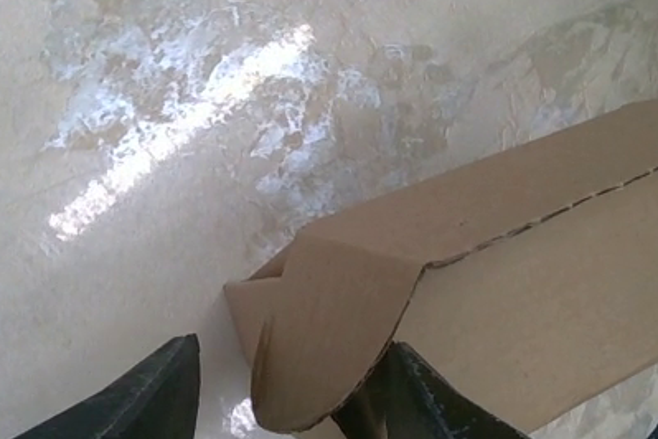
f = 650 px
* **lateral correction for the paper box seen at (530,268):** right
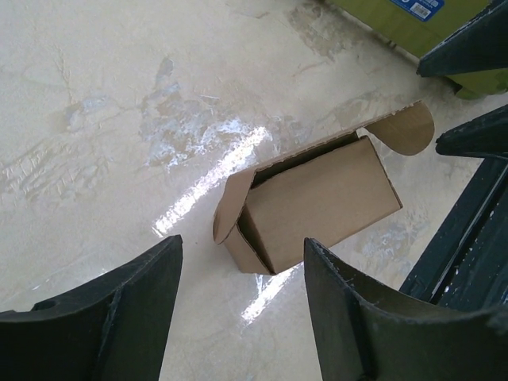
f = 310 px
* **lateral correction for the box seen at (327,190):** right
